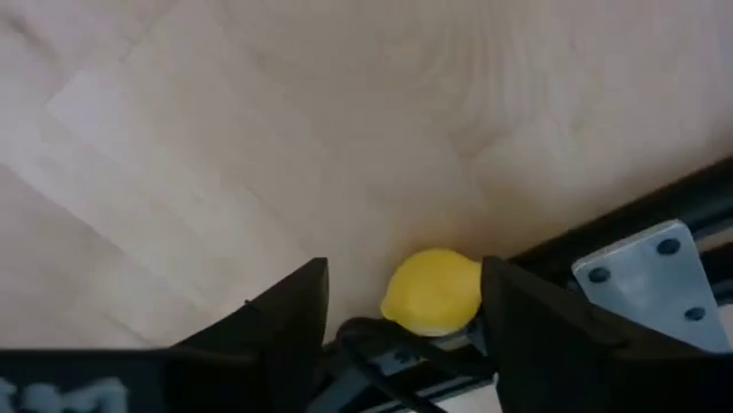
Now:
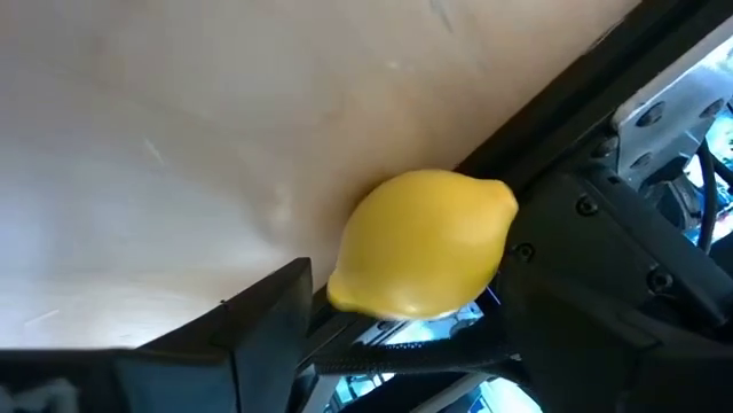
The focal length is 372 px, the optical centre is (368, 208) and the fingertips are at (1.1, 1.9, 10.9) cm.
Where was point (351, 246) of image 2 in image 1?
[395, 283]
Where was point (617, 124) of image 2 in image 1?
[573, 270]
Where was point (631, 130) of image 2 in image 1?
[586, 280]
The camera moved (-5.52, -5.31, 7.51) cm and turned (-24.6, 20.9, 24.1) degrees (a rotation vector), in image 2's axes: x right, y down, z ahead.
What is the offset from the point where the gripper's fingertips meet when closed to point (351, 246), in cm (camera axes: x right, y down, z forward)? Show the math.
Same point in image 1: (395, 283)
Lens distortion: small
Without the rotation = (395, 283) rotated by (24.6, -20.9, -24.1) degrees = (253, 135)
Disparity in y = 135 - 246 = -111 px
Pixels from centre = 135 - 208 = -73 px
Depth = (focal length × move down - pixels from centre × move ahead) / disparity = (372 × (-5.31) - (-73) × 7.51) / (-111) = (-1975.32 - (-548.23)) / (-111) = -1427.09 / (-111) = 12.9 cm
Right of the camera = (x - centre x) × depth / focal length = (351 - 368) × 12.9 / 372 = -0.6 cm
Down from the camera = (y - centre y) × depth / focal length = (246 - 208) × 12.9 / 372 = 1.3 cm
Offset = (right, down, depth) - fingertips = (-0.6, 1.3, 12.9) - (1.1, 1.9, 10.9) = (-1.7, -0.6, 2.0) cm
If I closed now, would that point be between the fingertips? no
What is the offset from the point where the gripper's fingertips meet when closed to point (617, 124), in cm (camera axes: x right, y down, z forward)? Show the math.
Same point in image 1: (573, 270)
Lens distortion: small
Without the rotation = (573, 270) rotated by (24.6, -20.9, -24.1) degrees = (403, 55)
Disparity in x = 403 - 617 = -214 px
Pixels from centre = 403 - 368 = 35 px
Depth = (focal length × move right - pixels from centre × move ahead) / disparity = (372 × (-5.52) - 35 × 7.51) / (-214) = (-2053.44 - 262.85) / (-214) = -2316.29 / (-214) = 10.8 cm
Right of the camera = (x - centre x) × depth / focal length = (617 - 368) × 10.8 / 372 = 7.2 cm
Down from the camera = (y - centre y) × depth / focal length = (124 - 208) × 10.8 / 372 = -2.4 cm
Offset = (right, down, depth) - fingertips = (7.2, -2.4, 10.8) - (1.1, 1.9, 10.9) = (6.1, -4.3, -0.1) cm
If I closed now, would that point be between the fingertips? no
